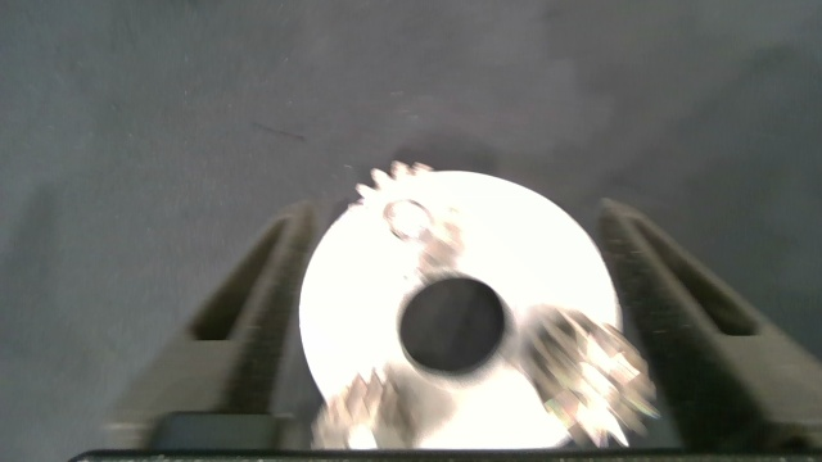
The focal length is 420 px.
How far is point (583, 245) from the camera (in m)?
0.173
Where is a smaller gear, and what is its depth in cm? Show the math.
Pixel: (361, 422)
Edge pixels: (321, 410), (405, 410)
Apparent size = 405 − 321 = 84 px
Real size ≈ 3.5 cm
Distance = focal length × real size ÷ apparent size = 420 × 3.5 ÷ 84 = 17.5 cm
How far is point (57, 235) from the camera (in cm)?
20.1
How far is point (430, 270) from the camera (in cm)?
18.6
